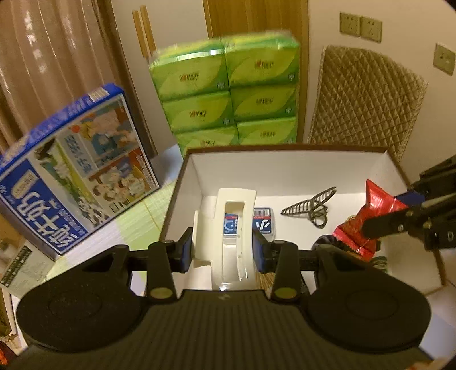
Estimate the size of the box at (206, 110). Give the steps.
Actual size: about 12.9 cm
Opposite edges: (166, 117), (232, 107)
Size in the image = sqrt((232 - 166)^2 + (117 - 107)^2) = 67 px
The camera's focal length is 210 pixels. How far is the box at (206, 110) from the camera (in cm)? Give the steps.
Depth = focal length * actual size / size in the image = 210 * 12.9 / 67 = 40.4 cm
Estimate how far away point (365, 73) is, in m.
0.554
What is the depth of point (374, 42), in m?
0.472
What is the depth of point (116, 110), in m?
0.290
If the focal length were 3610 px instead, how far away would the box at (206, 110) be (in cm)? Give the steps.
Depth = focal length * actual size / size in the image = 3610 * 12.9 / 67 = 695.1 cm
